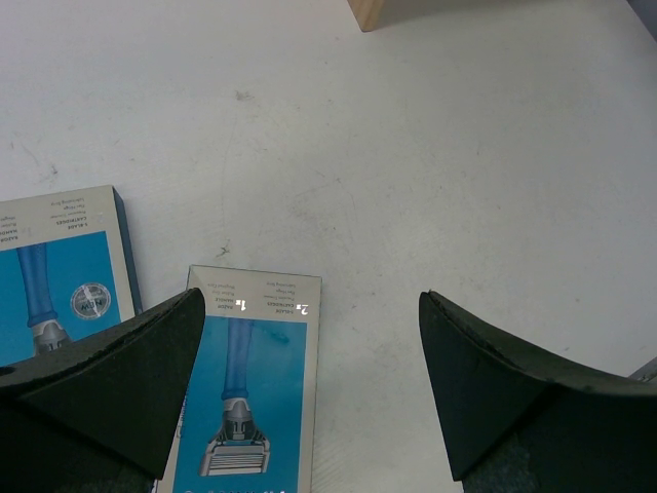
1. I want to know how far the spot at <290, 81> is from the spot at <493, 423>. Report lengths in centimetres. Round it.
Roughly 43 cm
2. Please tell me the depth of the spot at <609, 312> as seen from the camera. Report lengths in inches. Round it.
Roughly 17 in
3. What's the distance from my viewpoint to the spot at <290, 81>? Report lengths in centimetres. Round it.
Roughly 44 cm
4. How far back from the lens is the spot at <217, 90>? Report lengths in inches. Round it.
Roughly 16 in
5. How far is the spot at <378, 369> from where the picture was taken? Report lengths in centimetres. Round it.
Roughly 37 cm
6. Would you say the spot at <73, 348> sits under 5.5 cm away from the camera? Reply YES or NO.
NO
